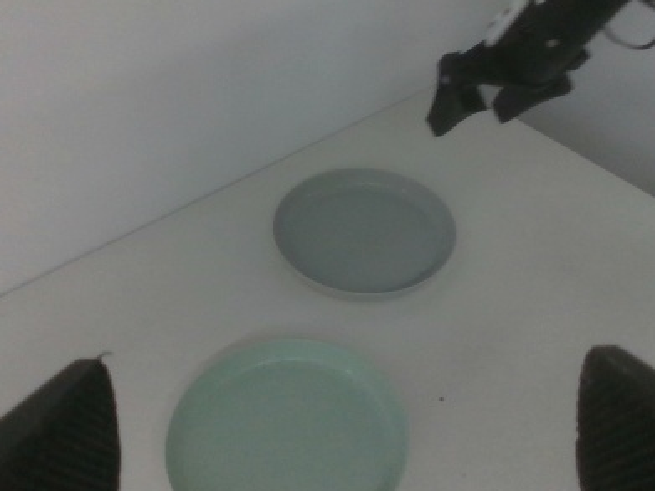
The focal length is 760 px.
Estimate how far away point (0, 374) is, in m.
0.653
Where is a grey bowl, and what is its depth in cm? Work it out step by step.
Position in the image: (364, 232)
Opposite edges: (273, 231), (454, 231)
Size in the image = 454 - 273 = 181 px
True size ≈ 18.2 cm
Distance from the camera = focal length * true size / size in the image = 760 * 18.2 / 181 = 76.4 cm
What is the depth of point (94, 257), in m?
0.752
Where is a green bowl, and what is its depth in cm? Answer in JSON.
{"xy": [285, 431], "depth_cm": 60.9}
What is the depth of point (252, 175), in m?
0.844
